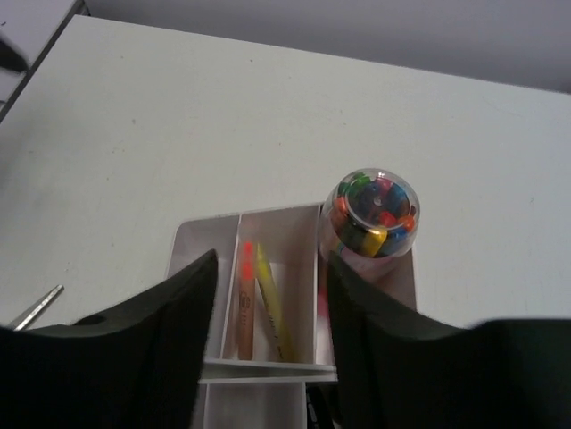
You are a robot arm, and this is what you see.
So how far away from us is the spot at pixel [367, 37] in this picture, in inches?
Estimated at 18.0 inches.
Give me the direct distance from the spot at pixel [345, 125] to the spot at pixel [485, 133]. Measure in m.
Looks like 0.165 meters.
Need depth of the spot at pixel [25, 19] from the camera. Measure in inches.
It's 17.0 inches away.
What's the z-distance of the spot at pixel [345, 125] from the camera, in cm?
The spot at pixel [345, 125] sits about 39.5 centimeters away.
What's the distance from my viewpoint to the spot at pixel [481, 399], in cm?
Estimated at 3.0 centimeters.
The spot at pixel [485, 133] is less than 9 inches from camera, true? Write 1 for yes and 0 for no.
0
